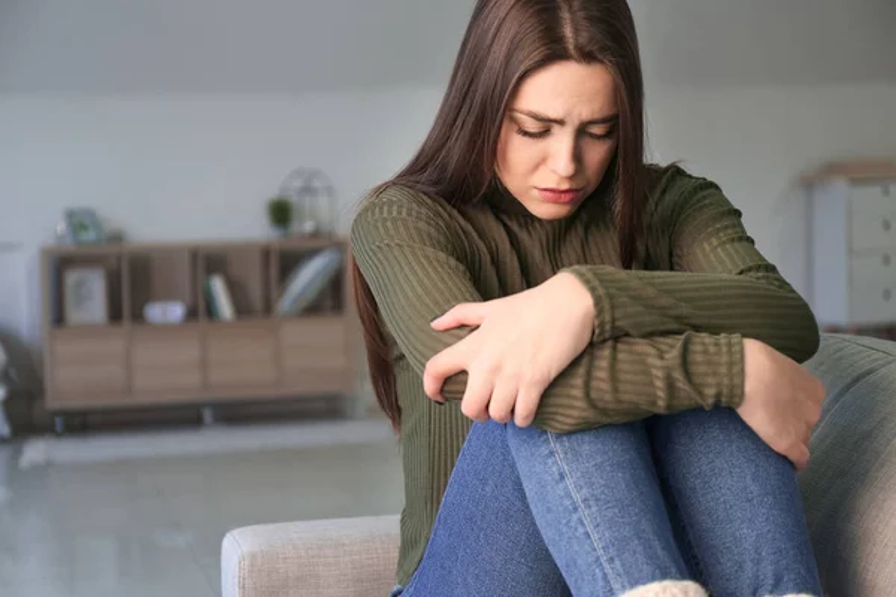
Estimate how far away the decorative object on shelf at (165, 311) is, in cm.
532.8
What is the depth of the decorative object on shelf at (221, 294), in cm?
538.3
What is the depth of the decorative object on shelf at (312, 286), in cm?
544.9
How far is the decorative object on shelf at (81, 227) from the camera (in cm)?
534.4
